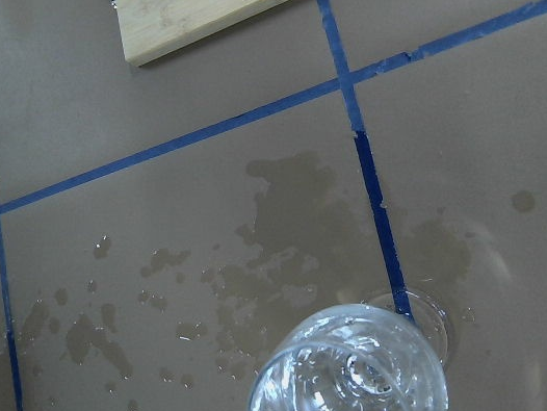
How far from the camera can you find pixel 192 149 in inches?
17.01

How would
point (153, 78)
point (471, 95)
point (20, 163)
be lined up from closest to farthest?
point (471, 95) < point (153, 78) < point (20, 163)

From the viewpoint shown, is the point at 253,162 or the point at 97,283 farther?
the point at 97,283

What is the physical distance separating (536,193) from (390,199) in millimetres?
96

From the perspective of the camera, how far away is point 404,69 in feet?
1.208

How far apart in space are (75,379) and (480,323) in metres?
0.369

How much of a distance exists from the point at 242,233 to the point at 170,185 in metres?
0.086

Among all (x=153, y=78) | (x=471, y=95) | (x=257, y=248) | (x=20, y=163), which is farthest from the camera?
(x=20, y=163)

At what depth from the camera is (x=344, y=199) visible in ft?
1.235

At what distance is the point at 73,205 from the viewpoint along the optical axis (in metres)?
0.479

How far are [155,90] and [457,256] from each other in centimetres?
30.2

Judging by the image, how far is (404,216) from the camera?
1.177ft

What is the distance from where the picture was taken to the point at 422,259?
35.2cm

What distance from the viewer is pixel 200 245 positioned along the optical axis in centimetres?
42.1

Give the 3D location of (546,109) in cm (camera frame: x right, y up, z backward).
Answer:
(18.4, 6.5, -33.0)

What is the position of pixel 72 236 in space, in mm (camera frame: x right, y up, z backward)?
(-202, -31, -476)

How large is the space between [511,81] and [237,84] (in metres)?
0.213

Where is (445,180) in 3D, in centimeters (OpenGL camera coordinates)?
(12.4, 1.8, -35.0)

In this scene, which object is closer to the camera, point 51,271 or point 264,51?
point 264,51

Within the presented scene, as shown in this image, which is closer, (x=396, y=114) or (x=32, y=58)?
(x=396, y=114)

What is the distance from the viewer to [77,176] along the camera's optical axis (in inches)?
18.89

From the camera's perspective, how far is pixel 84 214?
1.550ft

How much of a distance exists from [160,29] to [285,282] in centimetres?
25.2
